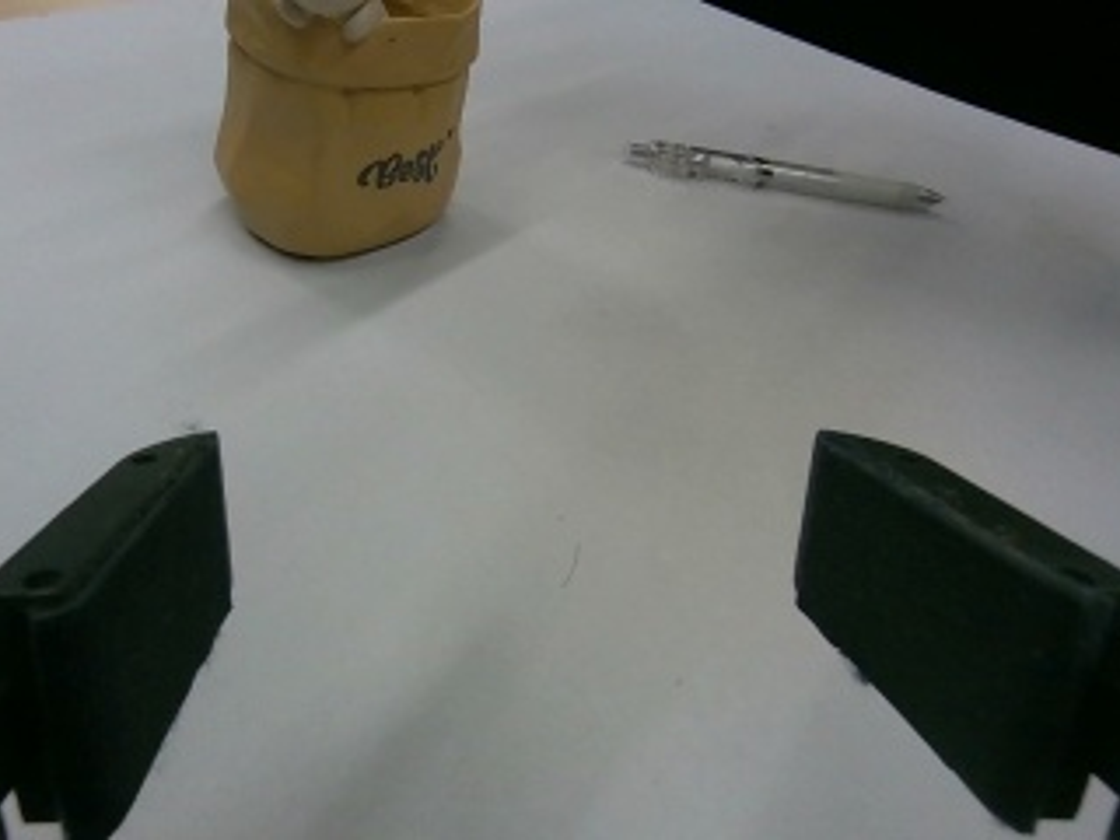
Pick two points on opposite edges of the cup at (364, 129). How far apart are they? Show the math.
Physical size ~ 7.9 cm
Edge pixels: (218, 129), (460, 129)
Size in pixels = 460 - 218 = 242 px
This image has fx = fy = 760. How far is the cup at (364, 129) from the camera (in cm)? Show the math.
Distance = focal length * physical size / size in pixels = 760 * 7.9 / 242 = 24.8 cm
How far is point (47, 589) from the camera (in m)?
0.064
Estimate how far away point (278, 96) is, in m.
0.224
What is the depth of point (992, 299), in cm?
30.6
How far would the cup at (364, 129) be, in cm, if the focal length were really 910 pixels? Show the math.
Distance = focal length * physical size / size in pixels = 910 * 7.9 / 242 = 29.7 cm
